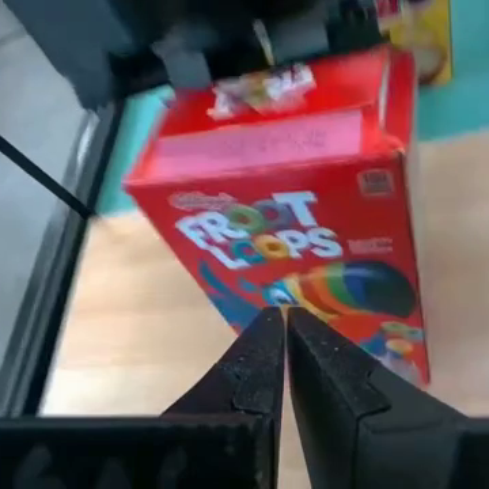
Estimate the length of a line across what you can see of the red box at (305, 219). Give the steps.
Actual size ≈ 6.9 cm
Edge pixels: (155, 226), (409, 215)
Size in the image = sqrt((409 - 155)^2 + (226 - 215)^2) = 254 px
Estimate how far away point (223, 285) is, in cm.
14.8
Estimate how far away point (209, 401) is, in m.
0.062
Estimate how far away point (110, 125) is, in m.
0.431
